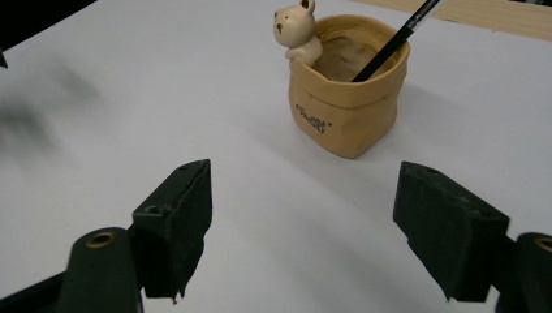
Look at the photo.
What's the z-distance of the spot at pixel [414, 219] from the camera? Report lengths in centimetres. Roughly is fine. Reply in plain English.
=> That's 9 cm.
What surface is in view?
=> It is a plain, pale white or grey tabletop.
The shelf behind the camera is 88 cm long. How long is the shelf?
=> The shelf is 88 cm long.
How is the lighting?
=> Somewhat dim, with soft shadows
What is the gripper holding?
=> Nothing; its jaws are open
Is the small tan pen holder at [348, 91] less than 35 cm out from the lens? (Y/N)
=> Y
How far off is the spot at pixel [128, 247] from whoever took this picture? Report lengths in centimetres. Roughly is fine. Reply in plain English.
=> Estimated at 6 cm.
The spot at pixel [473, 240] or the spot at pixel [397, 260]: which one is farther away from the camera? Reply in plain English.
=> The spot at pixel [397, 260] is the more distant one.
